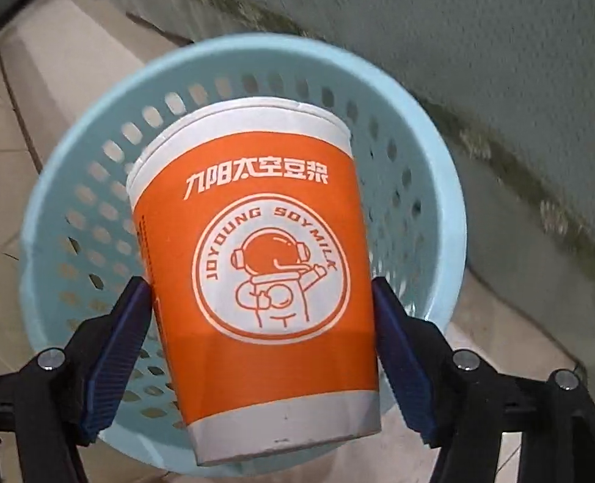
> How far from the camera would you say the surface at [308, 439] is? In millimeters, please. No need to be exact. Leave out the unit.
86
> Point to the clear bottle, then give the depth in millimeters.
Can't see any clear bottle.
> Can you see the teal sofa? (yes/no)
No.
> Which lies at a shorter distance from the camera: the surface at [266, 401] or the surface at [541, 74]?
surface at [266, 401]
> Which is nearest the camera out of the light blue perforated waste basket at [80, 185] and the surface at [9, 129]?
light blue perforated waste basket at [80, 185]
